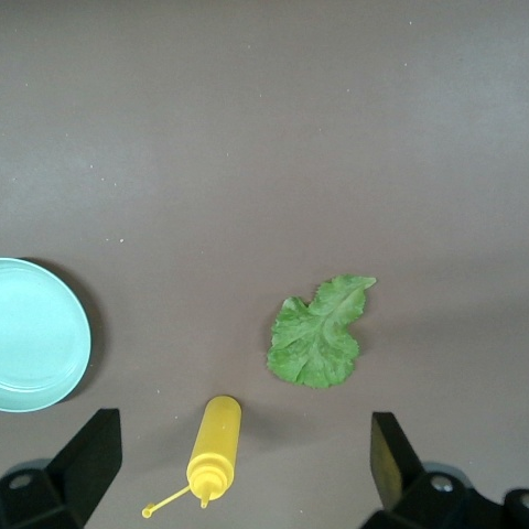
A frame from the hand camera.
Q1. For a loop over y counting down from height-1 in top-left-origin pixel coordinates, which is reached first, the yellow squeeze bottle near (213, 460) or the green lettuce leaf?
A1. the yellow squeeze bottle

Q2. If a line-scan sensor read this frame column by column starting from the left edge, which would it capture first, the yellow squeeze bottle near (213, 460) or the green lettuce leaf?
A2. the yellow squeeze bottle

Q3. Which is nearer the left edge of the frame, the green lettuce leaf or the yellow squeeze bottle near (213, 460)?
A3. the yellow squeeze bottle

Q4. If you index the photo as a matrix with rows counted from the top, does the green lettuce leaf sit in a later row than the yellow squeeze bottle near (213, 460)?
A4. no

